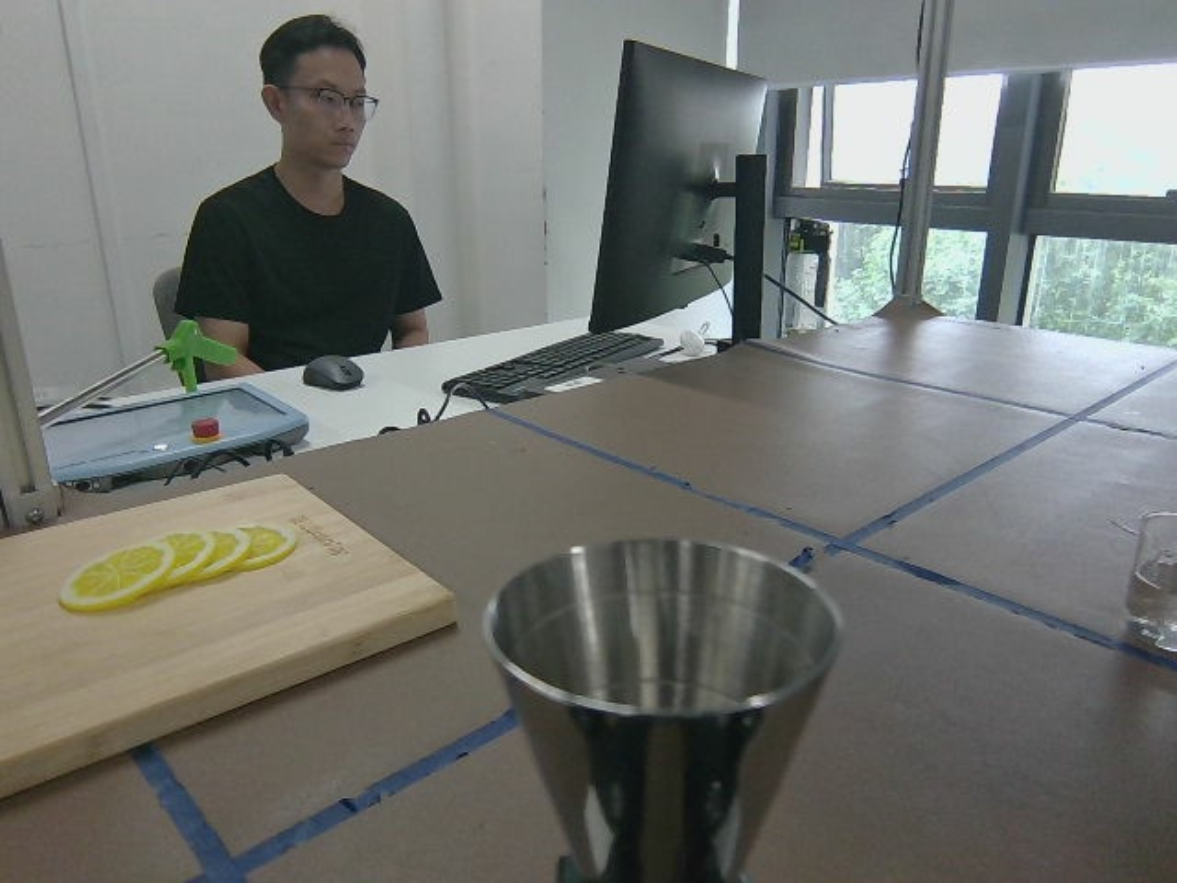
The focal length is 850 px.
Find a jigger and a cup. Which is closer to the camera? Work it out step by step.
Jigger: at (692, 736), depth ≈ 17.5 cm
Cup: at (1150, 602), depth ≈ 44.3 cm
Depths: 17.5 < 44.3
Answer: jigger
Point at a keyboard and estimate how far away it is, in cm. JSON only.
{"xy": [512, 376], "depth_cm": 128.2}
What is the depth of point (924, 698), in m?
0.399
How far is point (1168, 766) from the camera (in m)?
0.353
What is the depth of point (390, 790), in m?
0.341
